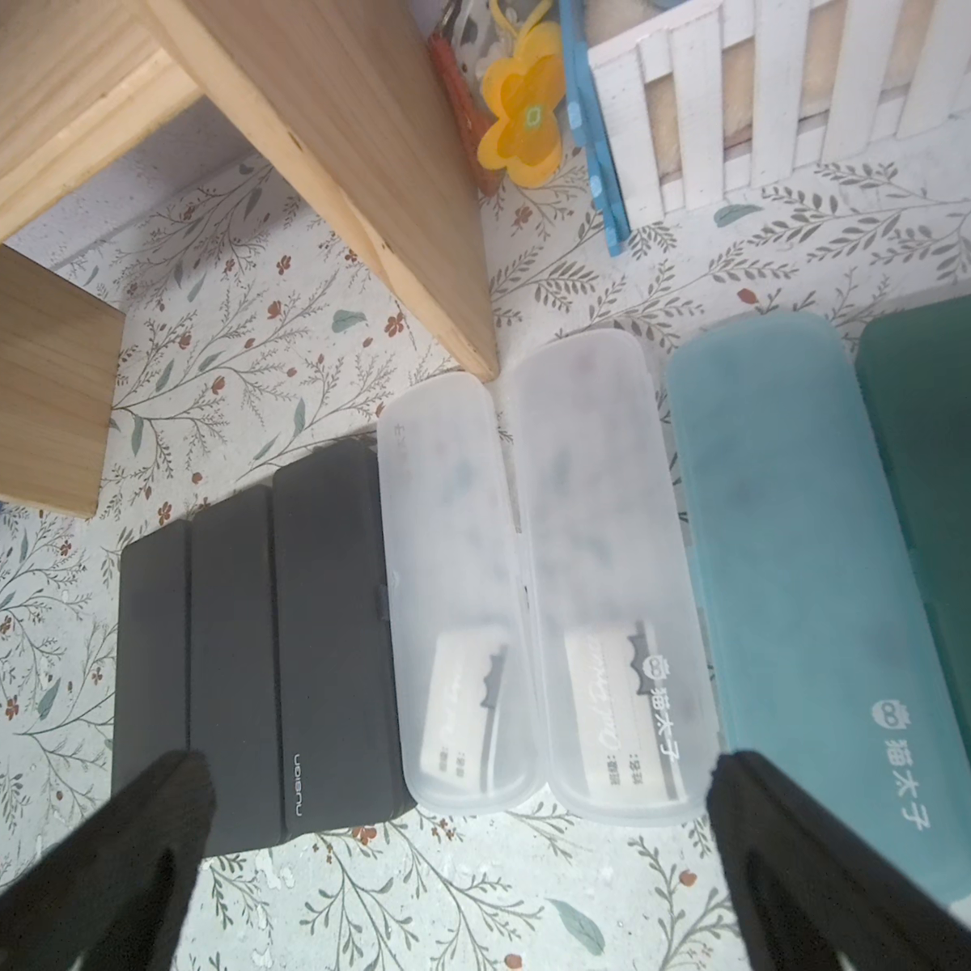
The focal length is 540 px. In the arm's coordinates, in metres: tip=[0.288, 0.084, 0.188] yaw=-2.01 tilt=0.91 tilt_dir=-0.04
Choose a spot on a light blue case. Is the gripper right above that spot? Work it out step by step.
Light blue case: at (831, 685)
Going straight down, the gripper lands at: (637, 730)
Gap right in the image ≈ 0.077 m
Gap up in the image ≈ 0.017 m
Image right, in the arm's axes = (cos(yaw), sin(yaw)) = (cos(-2.01), sin(-2.01)) = (-0.425, -0.905)
Image up, in the arm's axes = (-sin(yaw), cos(yaw)) = (0.905, -0.425)
Move = gap right × image right + gap up × image up = 0.077 × (-0.425, -0.905) + 0.017 × (0.905, -0.425) = (-0.017, -0.077) m
New position = tip + move = (0.288, 0.084) + (-0.017, -0.077) = (0.271, 0.007) m
Length of the move = √((-0.017)² + (-0.077)²) = 0.079 m
Lined up (within 0.02 m)? 0.079 ≥ 0.02, so no
